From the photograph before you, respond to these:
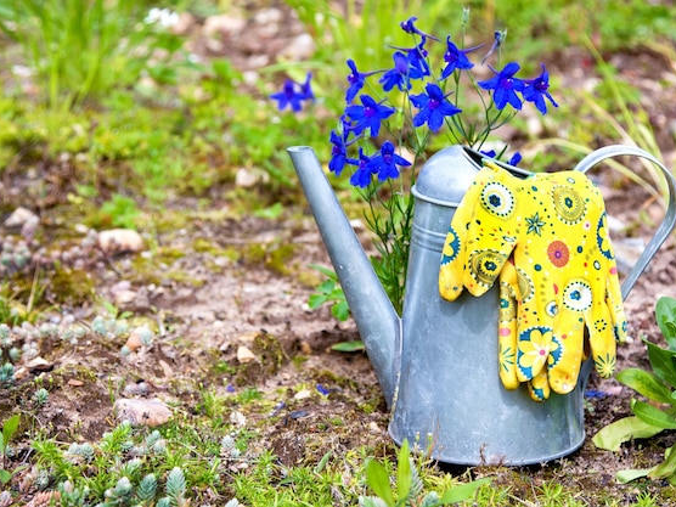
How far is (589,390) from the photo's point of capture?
203 centimetres

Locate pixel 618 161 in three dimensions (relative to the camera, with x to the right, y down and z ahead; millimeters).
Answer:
(1119, -369, 3322)

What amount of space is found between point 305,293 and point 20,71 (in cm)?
230

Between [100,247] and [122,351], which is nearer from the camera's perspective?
[122,351]

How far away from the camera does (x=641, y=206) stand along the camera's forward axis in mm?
3087

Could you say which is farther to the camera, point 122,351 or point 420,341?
point 122,351

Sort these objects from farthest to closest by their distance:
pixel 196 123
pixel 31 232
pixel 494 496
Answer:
pixel 196 123, pixel 31 232, pixel 494 496

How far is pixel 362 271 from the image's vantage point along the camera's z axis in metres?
1.78

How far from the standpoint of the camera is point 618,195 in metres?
3.14

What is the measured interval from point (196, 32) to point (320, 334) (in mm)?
2951

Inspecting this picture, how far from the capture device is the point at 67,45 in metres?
3.50

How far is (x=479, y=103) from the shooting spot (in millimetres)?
3659

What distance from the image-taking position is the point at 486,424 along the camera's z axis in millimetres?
1653

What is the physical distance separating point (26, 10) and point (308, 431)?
9.12 feet

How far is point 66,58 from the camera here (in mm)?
3554

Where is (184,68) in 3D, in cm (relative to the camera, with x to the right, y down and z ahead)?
(-76, -92, 414)

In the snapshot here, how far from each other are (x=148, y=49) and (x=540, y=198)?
2594mm

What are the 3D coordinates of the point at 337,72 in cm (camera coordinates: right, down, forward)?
(0, -77, 354)

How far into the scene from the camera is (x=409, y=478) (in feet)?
4.65

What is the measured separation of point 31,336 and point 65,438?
18.6 inches

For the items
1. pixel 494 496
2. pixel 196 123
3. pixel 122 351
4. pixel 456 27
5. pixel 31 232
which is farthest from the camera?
pixel 456 27

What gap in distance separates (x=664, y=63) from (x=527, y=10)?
2.48ft

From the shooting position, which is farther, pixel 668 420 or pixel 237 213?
pixel 237 213
